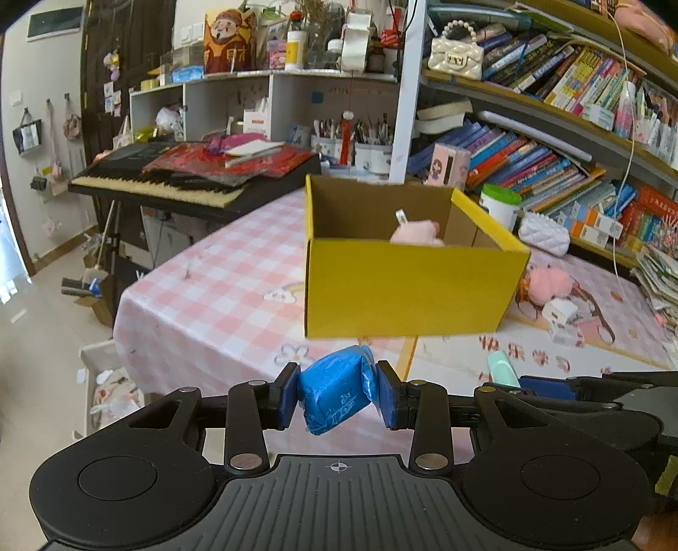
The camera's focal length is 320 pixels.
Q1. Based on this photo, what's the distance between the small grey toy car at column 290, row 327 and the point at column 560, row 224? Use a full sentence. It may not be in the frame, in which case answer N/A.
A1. N/A

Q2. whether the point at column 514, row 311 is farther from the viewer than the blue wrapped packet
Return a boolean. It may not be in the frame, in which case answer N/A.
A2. true

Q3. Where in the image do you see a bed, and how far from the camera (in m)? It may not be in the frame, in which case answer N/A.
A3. N/A

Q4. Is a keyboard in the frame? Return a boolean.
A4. true

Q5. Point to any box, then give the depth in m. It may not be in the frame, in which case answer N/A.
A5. column 407, row 288, 0.306 m

